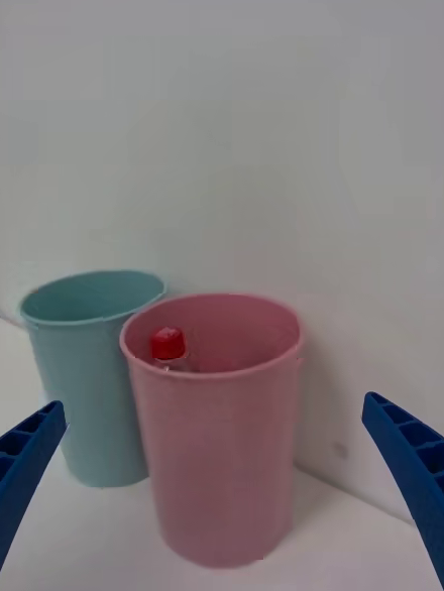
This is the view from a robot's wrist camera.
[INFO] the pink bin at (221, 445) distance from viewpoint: 31.3 centimeters.
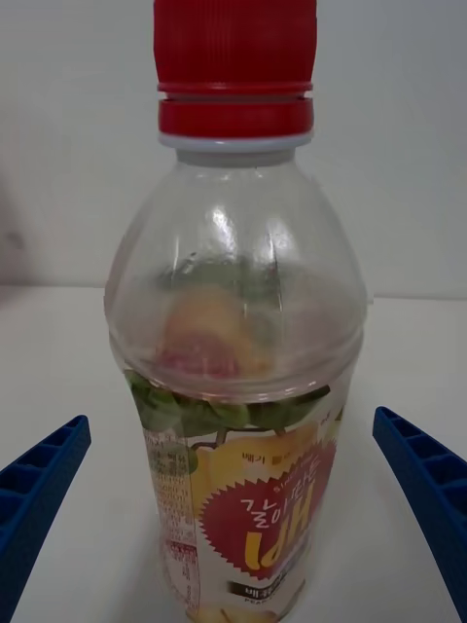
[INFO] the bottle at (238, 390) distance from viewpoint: 7.8 centimeters.
